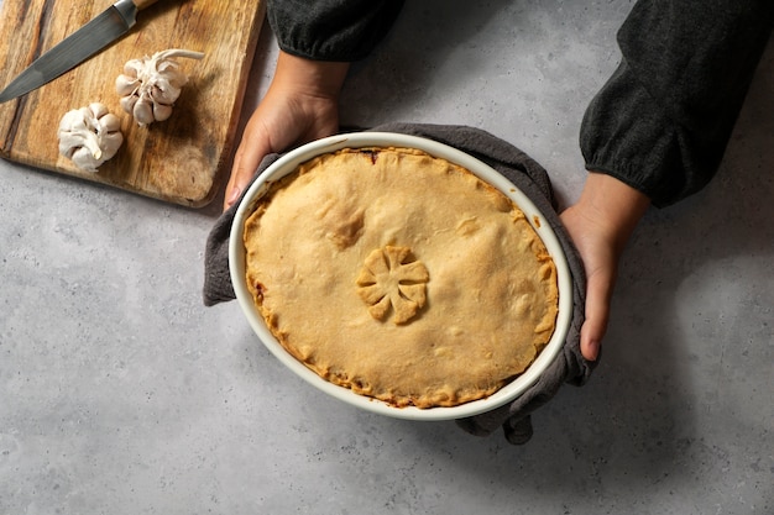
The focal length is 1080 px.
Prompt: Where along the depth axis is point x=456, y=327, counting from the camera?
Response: Somewhere near 904 mm.

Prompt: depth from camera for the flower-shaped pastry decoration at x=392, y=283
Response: About 906 mm from the camera.

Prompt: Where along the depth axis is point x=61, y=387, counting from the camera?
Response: Maybe 1103 mm.

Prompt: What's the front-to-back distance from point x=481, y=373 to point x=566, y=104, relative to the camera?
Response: I'd say 149 mm.

